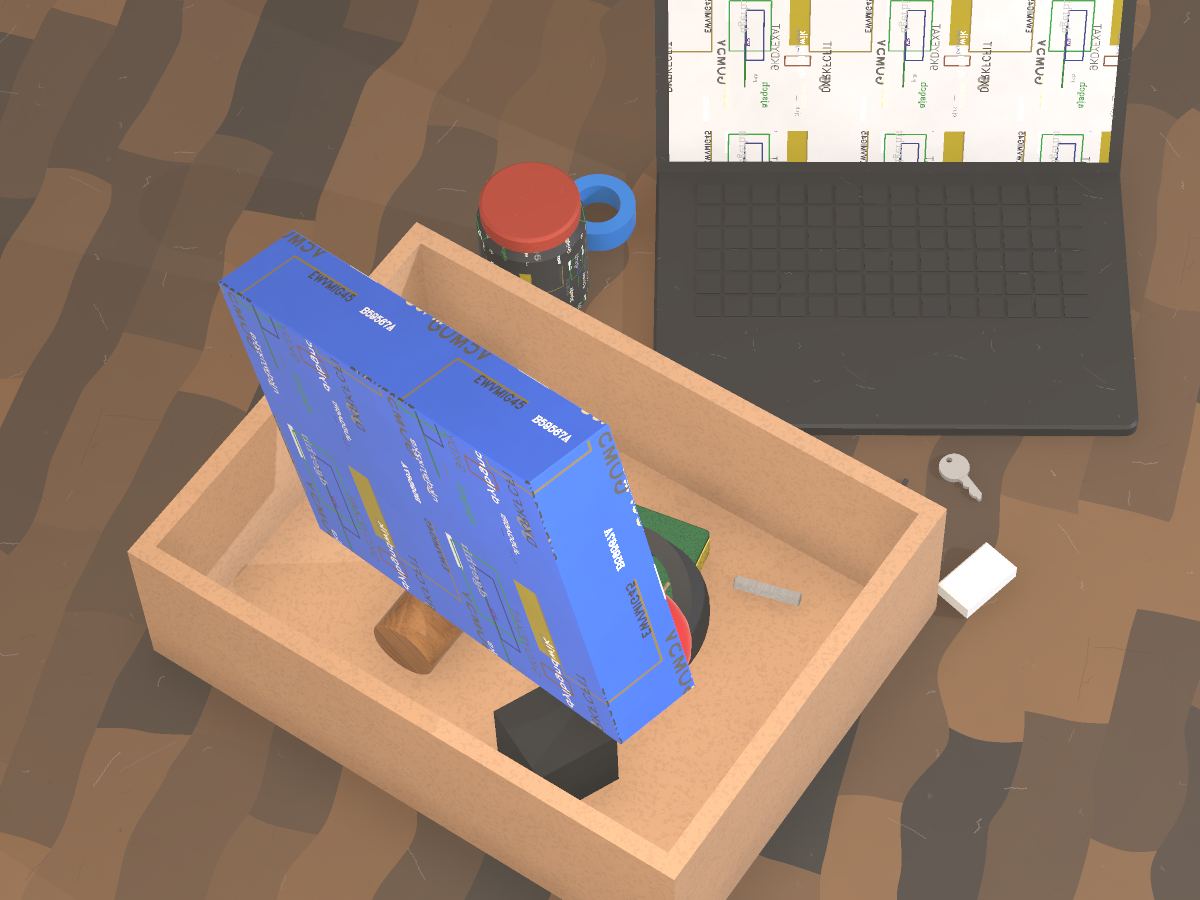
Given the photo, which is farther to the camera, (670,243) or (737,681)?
(670,243)

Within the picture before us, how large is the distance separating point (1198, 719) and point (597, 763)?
379 mm

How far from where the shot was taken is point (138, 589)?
212.1cm

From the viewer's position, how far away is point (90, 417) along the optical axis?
89.93 inches

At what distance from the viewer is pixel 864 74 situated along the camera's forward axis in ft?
7.590

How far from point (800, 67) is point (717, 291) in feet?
0.529

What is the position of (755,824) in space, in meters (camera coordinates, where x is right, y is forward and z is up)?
(0.093, 2.052, -0.225)

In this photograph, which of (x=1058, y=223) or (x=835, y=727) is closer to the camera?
(x=835, y=727)

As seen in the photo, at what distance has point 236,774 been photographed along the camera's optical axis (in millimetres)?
2134

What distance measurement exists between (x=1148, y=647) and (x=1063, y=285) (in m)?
0.277

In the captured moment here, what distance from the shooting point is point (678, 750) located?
2131 mm

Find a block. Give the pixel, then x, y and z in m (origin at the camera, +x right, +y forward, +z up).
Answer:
(976, 580), at (0.240, 2.181, -0.083)

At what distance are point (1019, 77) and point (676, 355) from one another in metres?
0.300

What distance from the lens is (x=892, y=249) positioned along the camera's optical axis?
91.66 inches

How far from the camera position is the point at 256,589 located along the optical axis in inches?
86.76

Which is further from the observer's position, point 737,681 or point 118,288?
point 118,288

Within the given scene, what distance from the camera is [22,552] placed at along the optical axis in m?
2.227

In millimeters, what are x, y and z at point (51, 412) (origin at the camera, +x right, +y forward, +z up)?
(-367, 2287, 25)

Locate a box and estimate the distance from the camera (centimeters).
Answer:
[462, 482], 188.2 centimeters
